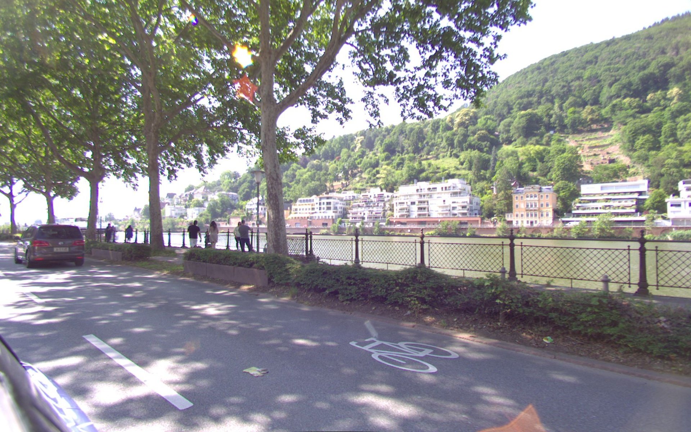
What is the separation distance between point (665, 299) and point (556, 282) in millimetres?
1955

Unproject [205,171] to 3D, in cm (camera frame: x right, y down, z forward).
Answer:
(-1161, -360, 3089)

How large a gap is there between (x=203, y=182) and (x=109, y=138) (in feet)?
29.5

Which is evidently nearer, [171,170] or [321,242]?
[321,242]

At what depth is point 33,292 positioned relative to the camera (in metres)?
8.11

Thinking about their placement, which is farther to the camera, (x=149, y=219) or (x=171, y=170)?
(x=171, y=170)

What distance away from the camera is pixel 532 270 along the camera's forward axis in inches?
339

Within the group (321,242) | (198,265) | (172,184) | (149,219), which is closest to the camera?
(198,265)

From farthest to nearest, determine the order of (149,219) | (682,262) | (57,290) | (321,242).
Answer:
(149,219)
(321,242)
(57,290)
(682,262)

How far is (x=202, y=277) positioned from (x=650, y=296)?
1078 cm

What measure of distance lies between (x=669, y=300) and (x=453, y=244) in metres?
4.46

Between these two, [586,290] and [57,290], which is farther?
[57,290]

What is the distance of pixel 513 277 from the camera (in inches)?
347

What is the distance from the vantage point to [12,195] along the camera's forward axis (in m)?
51.5

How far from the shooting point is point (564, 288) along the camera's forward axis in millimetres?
8080

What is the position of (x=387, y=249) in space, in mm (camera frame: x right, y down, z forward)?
(1481, 1063, 11354)

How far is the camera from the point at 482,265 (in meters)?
9.35

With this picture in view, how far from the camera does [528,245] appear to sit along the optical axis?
8.57m

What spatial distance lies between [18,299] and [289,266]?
214 inches

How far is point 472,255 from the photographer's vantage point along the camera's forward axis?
9.56m

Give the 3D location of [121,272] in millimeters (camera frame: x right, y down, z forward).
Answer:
(-7547, 1941, 12368)

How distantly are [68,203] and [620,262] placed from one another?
74350mm

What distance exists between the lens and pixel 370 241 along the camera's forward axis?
11.8m
